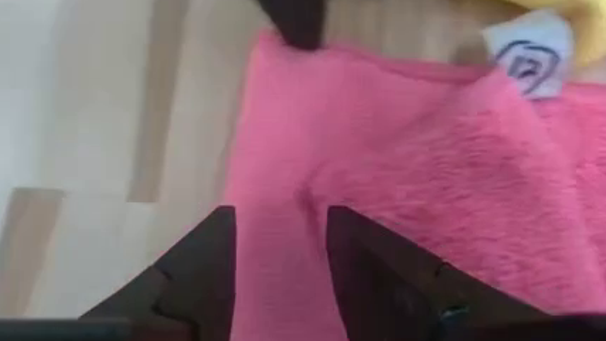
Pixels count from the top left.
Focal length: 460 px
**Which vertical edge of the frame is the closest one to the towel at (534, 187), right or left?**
right

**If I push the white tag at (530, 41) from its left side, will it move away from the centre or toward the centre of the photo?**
away from the centre

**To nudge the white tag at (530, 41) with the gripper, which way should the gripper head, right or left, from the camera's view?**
right

